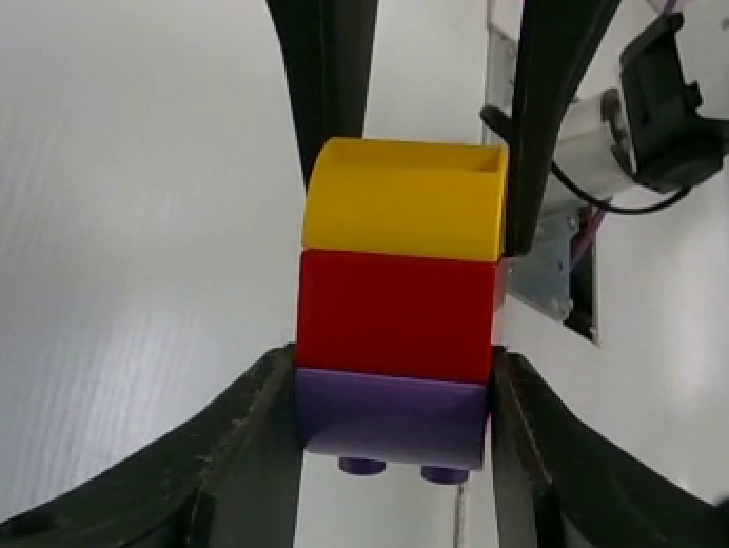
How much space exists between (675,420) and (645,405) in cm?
4.6

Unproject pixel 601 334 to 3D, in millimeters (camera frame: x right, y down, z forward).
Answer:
(171, 43, 584)

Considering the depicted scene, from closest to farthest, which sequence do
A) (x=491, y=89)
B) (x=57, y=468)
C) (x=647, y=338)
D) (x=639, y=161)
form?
(x=57, y=468)
(x=639, y=161)
(x=491, y=89)
(x=647, y=338)

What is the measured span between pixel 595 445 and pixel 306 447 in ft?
0.206

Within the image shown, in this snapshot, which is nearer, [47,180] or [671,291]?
[47,180]

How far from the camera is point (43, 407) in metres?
0.310

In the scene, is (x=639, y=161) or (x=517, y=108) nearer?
(x=517, y=108)

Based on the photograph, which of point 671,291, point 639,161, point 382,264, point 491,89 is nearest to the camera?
point 382,264

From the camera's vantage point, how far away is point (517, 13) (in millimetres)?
619

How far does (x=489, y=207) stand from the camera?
0.435 feet

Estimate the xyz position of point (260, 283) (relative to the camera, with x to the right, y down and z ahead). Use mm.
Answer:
(-48, 4, 391)

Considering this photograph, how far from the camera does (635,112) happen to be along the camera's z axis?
0.467 meters

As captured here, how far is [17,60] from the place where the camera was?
33.8 centimetres

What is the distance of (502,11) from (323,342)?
1.724 ft

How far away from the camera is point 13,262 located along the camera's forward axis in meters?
0.317

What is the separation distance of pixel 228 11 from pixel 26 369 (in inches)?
8.22

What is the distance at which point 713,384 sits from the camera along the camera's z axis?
689mm

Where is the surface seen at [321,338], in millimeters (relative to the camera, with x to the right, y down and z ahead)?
(-7, 10, 136)

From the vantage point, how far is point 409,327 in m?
0.133

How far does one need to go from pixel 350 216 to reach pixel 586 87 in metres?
0.567

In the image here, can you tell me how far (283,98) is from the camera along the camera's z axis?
17.02 inches

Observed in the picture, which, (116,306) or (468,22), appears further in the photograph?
(468,22)

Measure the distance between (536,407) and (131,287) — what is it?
0.264m
